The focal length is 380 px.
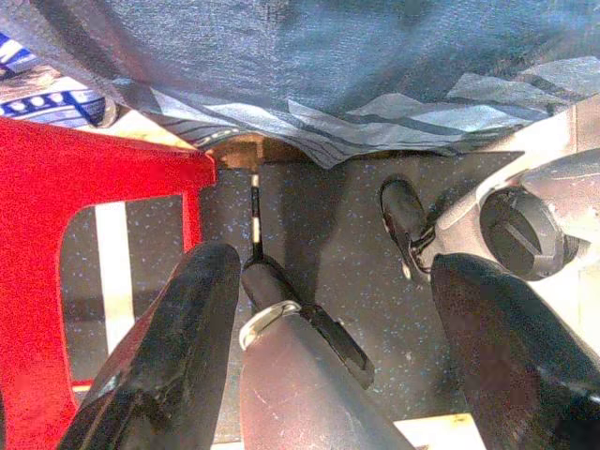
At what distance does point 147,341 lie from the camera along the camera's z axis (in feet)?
0.200

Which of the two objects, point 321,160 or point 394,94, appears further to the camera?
point 321,160

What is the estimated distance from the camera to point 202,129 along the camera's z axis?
500 millimetres

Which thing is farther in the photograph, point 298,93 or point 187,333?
point 298,93

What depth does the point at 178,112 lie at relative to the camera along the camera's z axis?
36.3cm

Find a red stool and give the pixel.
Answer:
[55,235]

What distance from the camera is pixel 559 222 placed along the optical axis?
291 mm

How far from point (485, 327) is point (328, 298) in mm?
621

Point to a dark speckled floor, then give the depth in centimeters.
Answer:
(348,244), 68.1 centimeters

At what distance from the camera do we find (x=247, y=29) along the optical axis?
22.3 cm

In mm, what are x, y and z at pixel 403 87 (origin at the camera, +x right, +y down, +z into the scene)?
(75, -105, 286)

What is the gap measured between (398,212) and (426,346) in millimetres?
269

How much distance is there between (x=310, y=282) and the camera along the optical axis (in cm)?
68.3

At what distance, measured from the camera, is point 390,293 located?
27.39 inches

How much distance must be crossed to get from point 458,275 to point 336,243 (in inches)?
23.25

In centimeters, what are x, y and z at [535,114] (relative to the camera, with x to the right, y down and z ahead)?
(23.8, -11.4, 38.6)

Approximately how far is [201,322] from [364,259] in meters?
0.635

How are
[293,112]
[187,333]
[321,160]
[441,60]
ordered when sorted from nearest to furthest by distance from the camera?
[187,333] < [441,60] < [293,112] < [321,160]

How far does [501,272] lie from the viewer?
8.1cm
